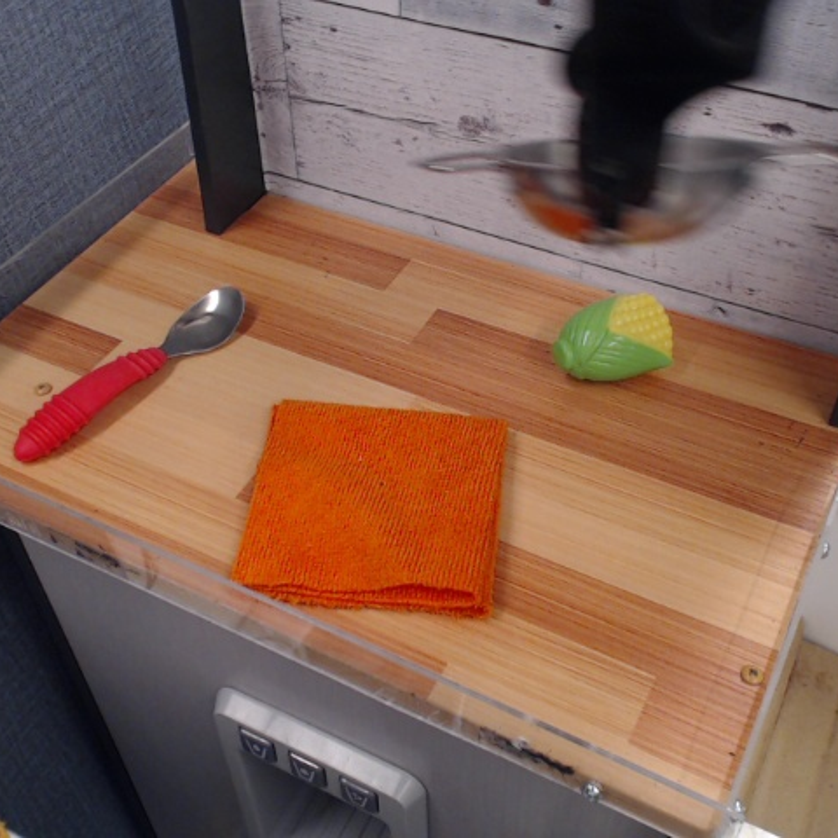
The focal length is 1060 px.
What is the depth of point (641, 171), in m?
0.305
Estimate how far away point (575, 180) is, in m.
0.315
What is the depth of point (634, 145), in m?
0.268
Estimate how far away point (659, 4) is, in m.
0.255
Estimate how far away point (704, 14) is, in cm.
25.6
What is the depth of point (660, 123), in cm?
27.0
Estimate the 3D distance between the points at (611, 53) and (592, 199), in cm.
3.7
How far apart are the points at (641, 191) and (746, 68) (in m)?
0.063
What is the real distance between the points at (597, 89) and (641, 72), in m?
0.012
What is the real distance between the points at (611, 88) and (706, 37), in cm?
2.6
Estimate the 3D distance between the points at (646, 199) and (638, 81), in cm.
5.3
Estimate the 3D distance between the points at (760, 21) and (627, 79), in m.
0.035
